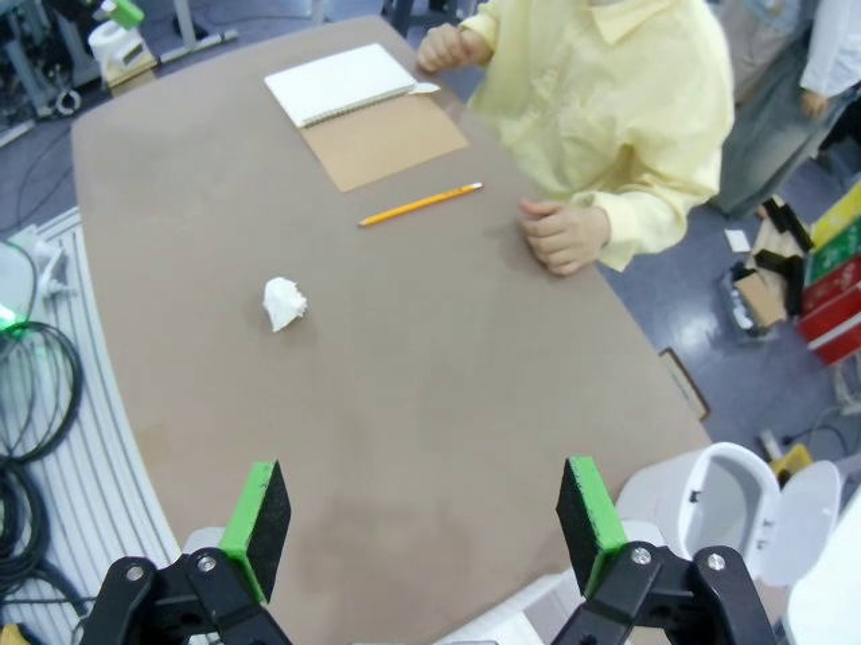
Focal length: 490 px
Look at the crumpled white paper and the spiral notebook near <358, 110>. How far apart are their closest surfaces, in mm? 157 mm
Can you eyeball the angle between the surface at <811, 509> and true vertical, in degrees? 7°
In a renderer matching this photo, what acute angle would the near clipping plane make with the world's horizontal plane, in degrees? 26°
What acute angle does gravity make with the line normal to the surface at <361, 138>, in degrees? 0°
